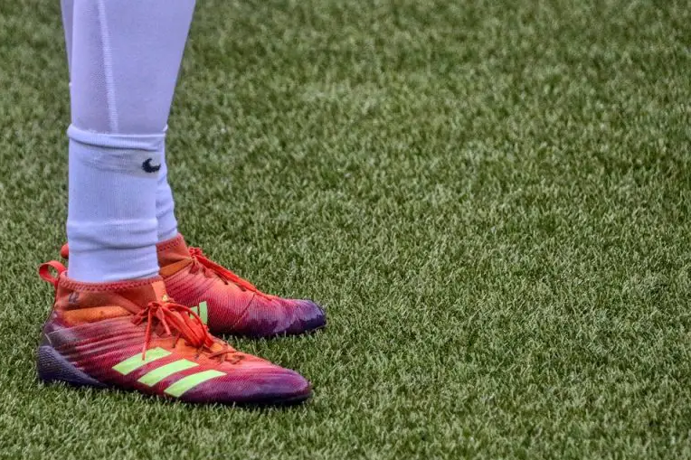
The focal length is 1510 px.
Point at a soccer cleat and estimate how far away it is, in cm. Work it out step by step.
Pixel: (150, 348)
Edges: (50, 316), (307, 396)
Apparent size = √((307 − 50)² + (396 − 316)²) = 269 px
Real size ≈ 28.0 cm
Distance = focal length × real size / apparent size = 1510 × 28.0 / 269 = 157.2 cm
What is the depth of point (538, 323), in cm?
171.2
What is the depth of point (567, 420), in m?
1.518
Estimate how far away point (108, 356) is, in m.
1.563
